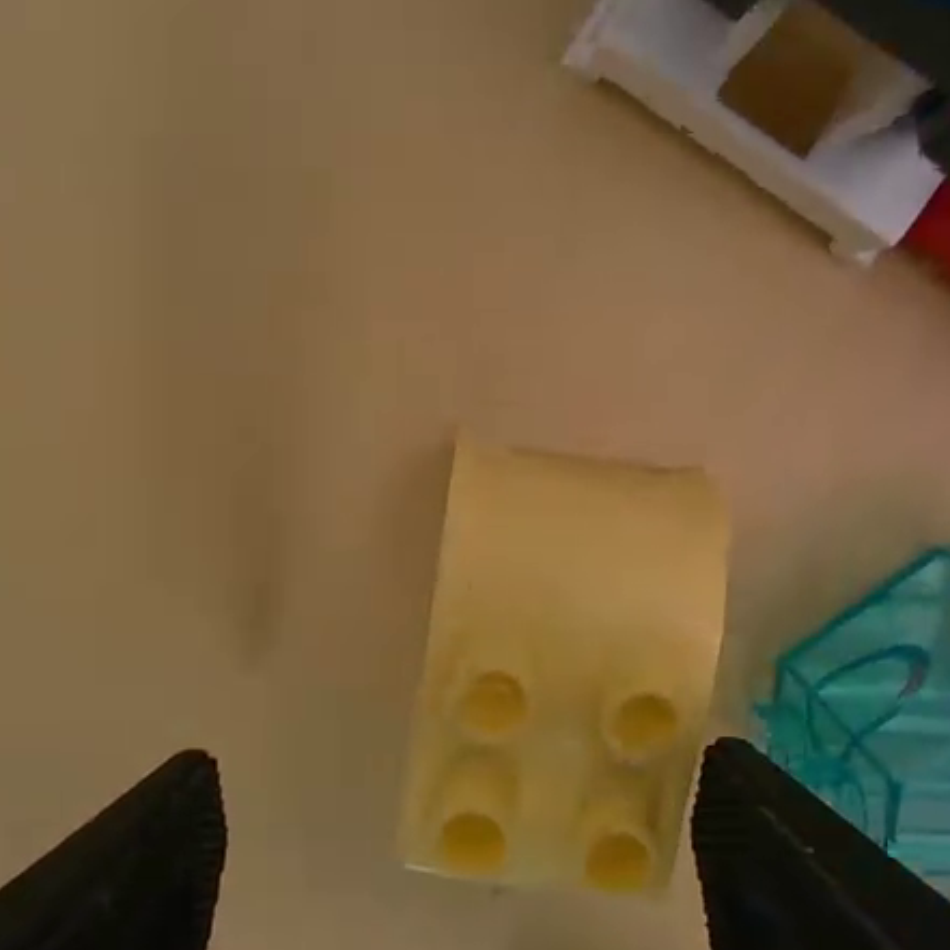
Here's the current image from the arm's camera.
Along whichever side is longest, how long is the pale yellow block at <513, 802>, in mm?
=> 51mm
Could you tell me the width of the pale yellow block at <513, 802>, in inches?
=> 1.3in
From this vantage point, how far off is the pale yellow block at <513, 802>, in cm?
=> 9.8cm
